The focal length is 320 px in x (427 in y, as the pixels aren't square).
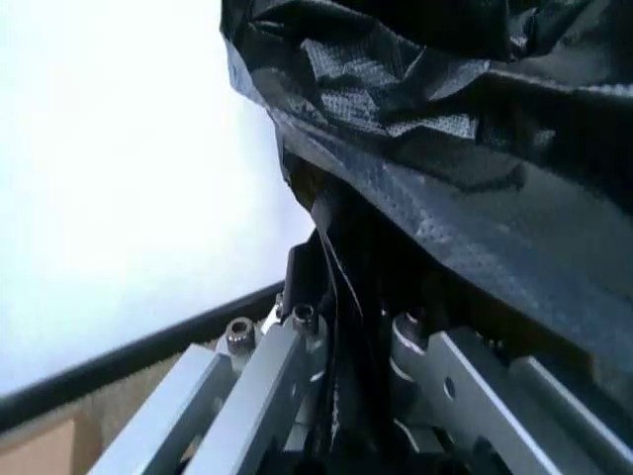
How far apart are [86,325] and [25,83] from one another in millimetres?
249

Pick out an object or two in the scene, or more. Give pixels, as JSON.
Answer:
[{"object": "bag", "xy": [435, 167]}]

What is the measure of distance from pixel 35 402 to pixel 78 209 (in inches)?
10.83

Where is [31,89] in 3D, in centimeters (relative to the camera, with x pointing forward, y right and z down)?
(28.0, -24.9, -10.0)

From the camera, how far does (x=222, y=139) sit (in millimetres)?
363

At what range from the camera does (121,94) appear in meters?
0.305

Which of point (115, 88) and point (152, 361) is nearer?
point (115, 88)

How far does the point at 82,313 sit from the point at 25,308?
5.7cm

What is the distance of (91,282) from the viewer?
39.9cm

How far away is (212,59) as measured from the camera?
0.317 metres

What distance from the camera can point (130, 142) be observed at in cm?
33.0

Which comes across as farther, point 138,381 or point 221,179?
point 138,381

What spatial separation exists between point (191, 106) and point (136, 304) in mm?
233

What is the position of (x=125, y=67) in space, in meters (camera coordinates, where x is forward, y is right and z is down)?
(0.295, -0.176, -0.120)

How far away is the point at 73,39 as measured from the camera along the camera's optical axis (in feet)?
0.893

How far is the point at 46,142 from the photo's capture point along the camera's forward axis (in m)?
0.304

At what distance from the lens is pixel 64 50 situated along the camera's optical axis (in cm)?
27.4

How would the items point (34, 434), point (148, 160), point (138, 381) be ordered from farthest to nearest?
point (138, 381), point (34, 434), point (148, 160)
